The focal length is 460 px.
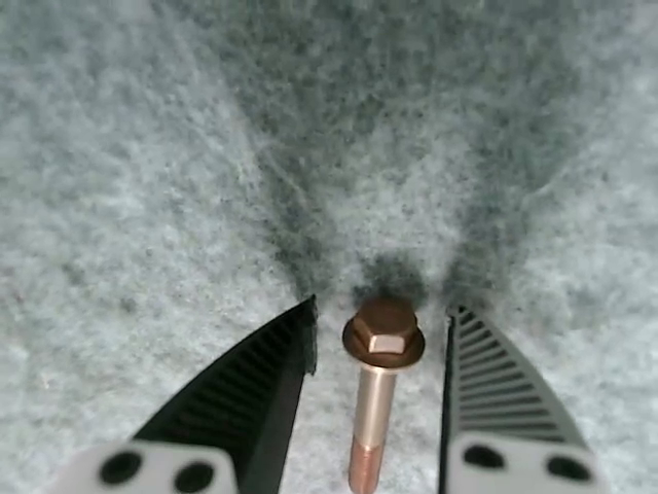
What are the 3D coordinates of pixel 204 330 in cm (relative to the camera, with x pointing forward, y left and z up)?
(14.4, 3.9, -2.5)

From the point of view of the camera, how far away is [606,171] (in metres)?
0.110

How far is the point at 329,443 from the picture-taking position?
160mm

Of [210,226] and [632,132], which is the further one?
[210,226]

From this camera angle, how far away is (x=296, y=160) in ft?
0.384

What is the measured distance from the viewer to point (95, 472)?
71 millimetres

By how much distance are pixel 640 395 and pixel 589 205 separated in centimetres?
6.5

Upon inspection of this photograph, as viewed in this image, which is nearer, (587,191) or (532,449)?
(532,449)

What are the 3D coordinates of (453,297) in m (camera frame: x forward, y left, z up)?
(0.130, -0.035, -0.014)

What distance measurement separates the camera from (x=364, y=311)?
128 mm

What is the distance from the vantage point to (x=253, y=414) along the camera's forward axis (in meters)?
0.093

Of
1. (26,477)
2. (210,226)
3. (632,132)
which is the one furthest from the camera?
(26,477)

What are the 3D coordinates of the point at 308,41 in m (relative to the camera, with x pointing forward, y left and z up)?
(0.105, 0.004, 0.047)

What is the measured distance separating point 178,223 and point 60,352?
69mm

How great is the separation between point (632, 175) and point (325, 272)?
79 millimetres

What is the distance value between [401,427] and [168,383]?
0.079m

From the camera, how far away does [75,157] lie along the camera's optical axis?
0.124 metres

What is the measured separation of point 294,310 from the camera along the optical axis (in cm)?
12.7

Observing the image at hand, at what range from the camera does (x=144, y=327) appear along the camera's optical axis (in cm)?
14.7

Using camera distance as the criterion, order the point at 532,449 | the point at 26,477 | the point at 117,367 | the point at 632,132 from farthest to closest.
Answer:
the point at 26,477 → the point at 117,367 → the point at 632,132 → the point at 532,449

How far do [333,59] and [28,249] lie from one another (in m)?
0.106

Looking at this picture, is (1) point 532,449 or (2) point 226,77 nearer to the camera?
(1) point 532,449

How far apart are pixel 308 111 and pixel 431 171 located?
0.109 ft
